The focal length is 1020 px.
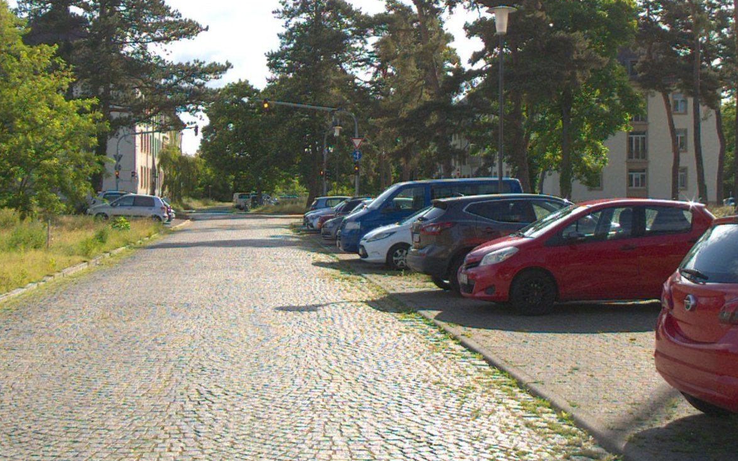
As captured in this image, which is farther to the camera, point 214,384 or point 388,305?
point 388,305

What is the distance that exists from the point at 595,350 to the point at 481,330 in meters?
1.95

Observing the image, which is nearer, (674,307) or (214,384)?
(674,307)

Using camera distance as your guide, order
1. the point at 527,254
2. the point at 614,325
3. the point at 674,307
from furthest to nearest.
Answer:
the point at 527,254, the point at 614,325, the point at 674,307

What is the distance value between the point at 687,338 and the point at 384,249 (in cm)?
1574

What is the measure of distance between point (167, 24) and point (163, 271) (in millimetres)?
51143

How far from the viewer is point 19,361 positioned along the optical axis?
9.58 meters

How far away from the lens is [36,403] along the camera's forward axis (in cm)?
755

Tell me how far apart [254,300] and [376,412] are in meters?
7.71

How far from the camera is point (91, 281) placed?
1887cm

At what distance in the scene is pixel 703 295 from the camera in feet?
22.8

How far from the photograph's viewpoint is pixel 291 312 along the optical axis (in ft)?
44.6

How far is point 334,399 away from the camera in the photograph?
25.5 feet

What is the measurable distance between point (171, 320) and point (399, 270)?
10520 mm

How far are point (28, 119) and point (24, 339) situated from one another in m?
35.9

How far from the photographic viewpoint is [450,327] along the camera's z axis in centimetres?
1256

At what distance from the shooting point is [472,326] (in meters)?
12.8

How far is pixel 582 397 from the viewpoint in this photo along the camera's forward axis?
838 cm

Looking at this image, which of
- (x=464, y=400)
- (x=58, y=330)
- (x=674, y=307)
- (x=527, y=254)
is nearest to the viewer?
(x=674, y=307)

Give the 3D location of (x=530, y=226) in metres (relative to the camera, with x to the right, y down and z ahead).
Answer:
(2.41, -0.06, 15.36)

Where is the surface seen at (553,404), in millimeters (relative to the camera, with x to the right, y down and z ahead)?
(1440, 1292, 8144)

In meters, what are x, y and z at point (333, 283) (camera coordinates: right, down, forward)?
(-0.67, 0.93, 18.94)

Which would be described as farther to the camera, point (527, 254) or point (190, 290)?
point (190, 290)
